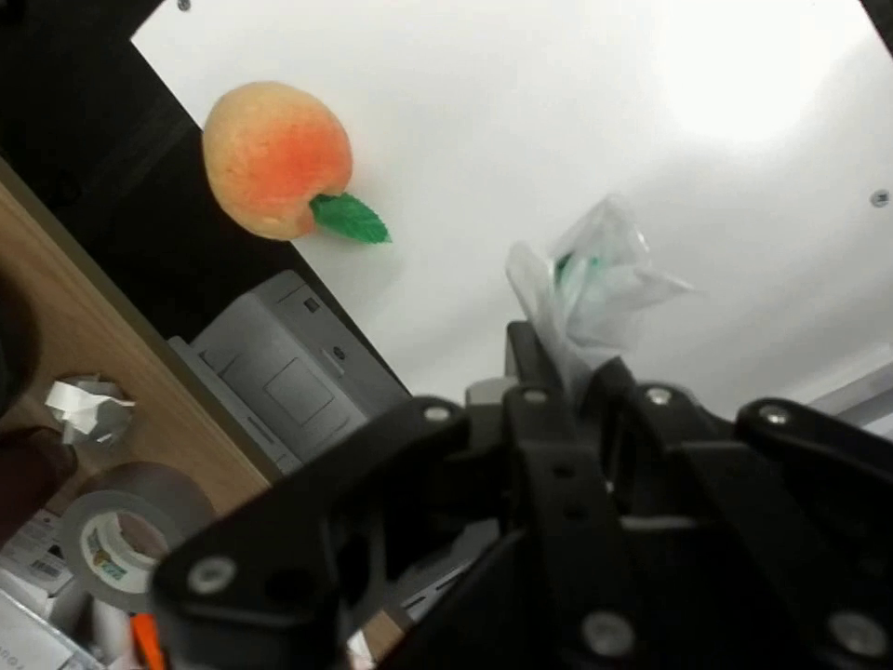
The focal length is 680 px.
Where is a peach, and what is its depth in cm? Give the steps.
Location: (276, 140)
Endpoints: (227, 212), (317, 100)
Span in the image = √((317 - 227)² + (212 - 100)²) = 144 px
Actual span ≈ 8.0 cm
Depth = focal length · actual span / span in the image = 680 · 8.0 / 144 = 37.8 cm
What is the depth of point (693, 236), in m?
0.369
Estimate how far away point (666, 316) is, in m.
0.383
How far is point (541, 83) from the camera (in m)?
0.365
